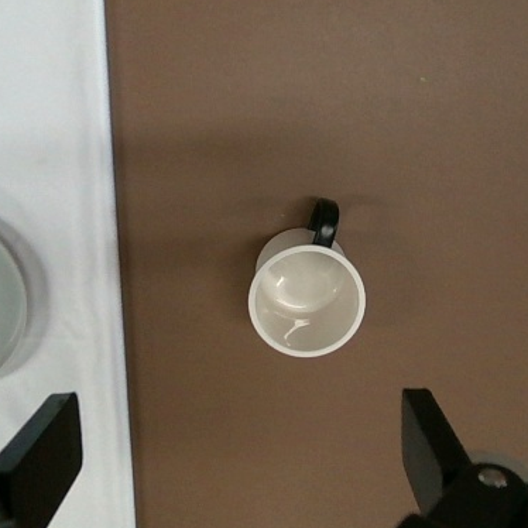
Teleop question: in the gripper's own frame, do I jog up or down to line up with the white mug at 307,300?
down
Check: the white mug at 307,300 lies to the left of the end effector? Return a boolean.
false
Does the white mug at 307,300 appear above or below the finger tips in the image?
above
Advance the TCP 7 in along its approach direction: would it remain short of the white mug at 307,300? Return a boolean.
true
